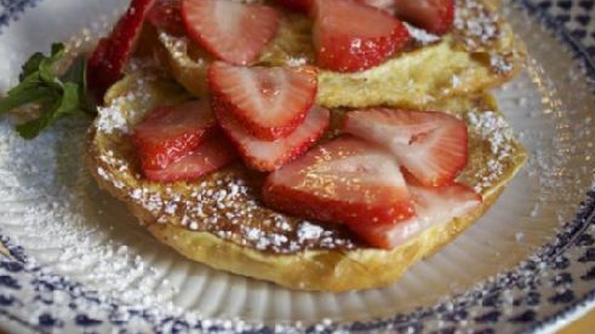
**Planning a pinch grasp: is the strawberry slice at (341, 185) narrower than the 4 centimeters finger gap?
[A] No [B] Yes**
[B] Yes

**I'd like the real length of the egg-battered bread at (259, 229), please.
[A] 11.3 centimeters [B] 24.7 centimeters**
[A] 11.3 centimeters

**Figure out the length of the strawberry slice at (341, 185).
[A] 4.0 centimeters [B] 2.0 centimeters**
[A] 4.0 centimeters

